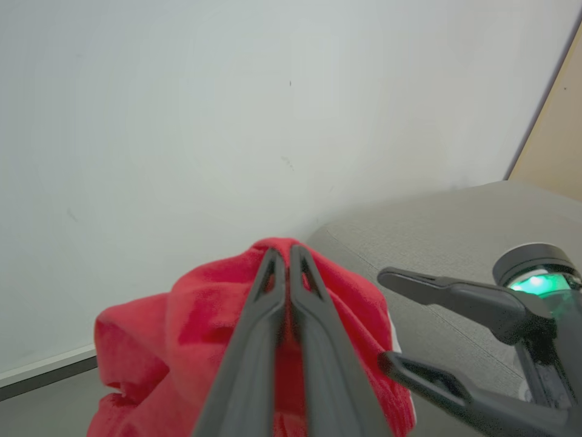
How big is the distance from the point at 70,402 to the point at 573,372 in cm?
79.9

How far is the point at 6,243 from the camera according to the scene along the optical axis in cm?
43.6

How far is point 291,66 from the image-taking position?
23.88 inches

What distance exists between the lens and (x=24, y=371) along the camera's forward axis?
20.76 inches

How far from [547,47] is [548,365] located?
1.683m

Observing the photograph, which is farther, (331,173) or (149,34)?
(331,173)

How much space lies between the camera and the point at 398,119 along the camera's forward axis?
873 mm

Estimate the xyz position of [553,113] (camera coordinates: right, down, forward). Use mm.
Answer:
(1314, -528, 1491)

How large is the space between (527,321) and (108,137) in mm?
552

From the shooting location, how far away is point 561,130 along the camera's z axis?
4.831 ft

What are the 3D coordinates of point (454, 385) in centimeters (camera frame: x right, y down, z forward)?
(6.0, 6.1, 10.6)

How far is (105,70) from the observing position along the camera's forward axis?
42.8 cm

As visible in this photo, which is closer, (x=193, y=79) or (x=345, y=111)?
(x=193, y=79)

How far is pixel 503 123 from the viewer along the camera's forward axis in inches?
52.02

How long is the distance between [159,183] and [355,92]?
19.93 inches

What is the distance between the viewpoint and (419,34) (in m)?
0.774

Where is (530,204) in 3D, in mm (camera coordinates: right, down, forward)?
(722, -41, 896)

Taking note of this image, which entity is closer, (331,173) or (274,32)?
(274,32)

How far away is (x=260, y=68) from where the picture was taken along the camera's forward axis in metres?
0.569

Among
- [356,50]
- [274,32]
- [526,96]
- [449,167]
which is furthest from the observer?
[526,96]

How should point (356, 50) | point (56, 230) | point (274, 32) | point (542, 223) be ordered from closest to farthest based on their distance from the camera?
point (56, 230) < point (274, 32) < point (356, 50) < point (542, 223)

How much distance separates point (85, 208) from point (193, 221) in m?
0.197

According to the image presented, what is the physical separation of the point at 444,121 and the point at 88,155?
1.038m
